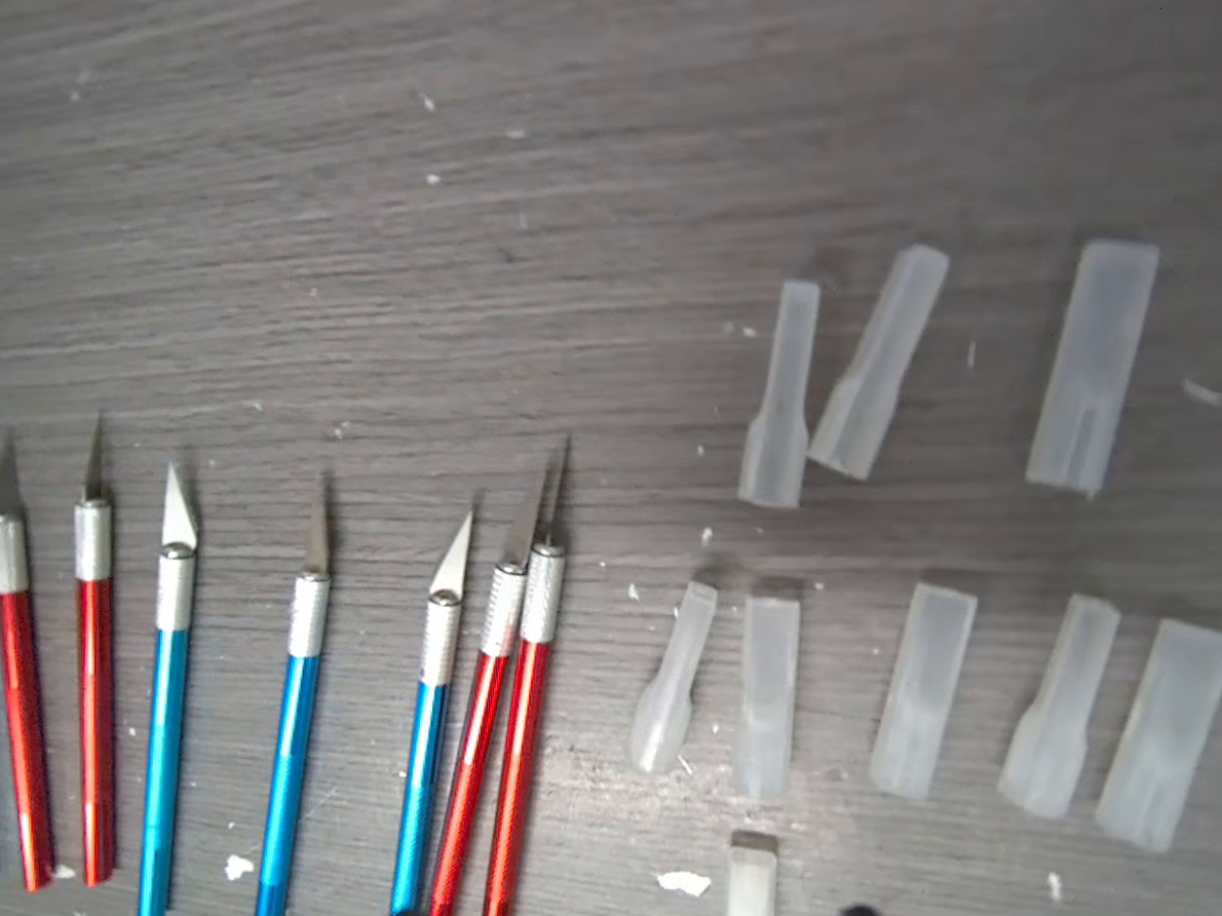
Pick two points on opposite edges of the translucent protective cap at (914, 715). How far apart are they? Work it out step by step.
Actual size ≈ 4.2 cm
Edge pixels: (895, 794), (947, 589)
Size in the image = √((947 - 895)² + (794 - 589)²) = 211 px
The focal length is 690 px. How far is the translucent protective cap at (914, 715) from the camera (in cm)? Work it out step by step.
Depth = focal length × actual size / size in the image = 690 × 4.2 / 211 = 13.7 cm
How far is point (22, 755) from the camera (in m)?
0.22
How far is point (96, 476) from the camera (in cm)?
19.9
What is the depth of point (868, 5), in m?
0.13
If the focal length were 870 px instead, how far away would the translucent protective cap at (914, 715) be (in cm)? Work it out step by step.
Depth = focal length × actual size / size in the image = 870 × 4.2 / 211 = 17.3 cm
